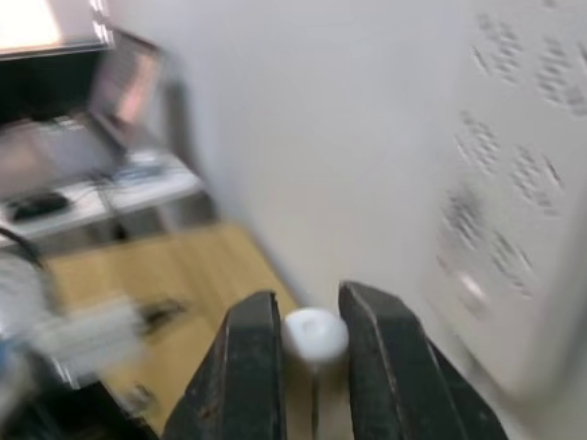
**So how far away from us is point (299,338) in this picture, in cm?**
8.7 cm

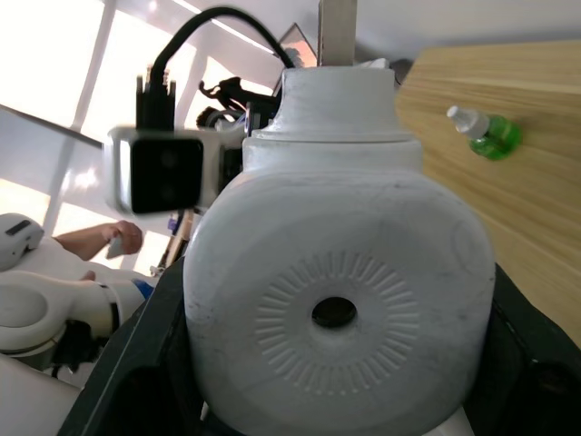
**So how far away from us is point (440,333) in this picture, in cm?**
6.5 cm

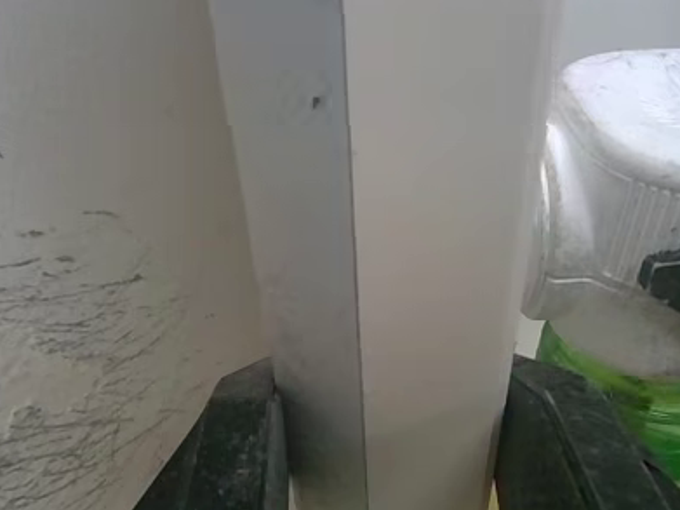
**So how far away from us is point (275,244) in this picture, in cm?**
7.2 cm

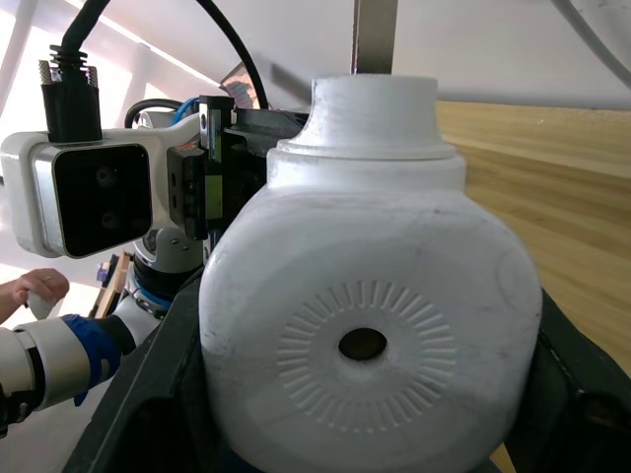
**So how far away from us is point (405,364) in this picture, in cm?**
6.6 cm

